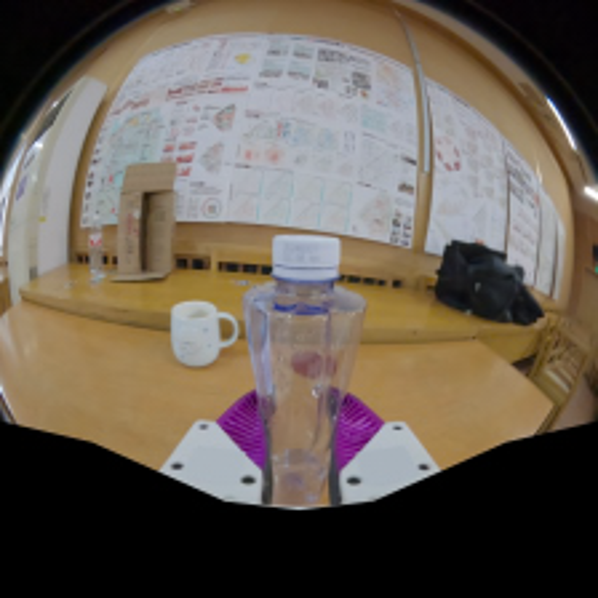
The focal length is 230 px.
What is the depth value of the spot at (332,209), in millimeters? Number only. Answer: 910
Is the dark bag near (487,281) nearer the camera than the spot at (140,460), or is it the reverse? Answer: spot at (140,460)
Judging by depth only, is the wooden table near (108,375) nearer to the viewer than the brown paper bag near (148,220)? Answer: Yes
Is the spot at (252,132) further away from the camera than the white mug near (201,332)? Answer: Yes
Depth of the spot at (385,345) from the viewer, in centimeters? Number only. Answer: 55.1
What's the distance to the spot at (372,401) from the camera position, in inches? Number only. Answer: 13.8
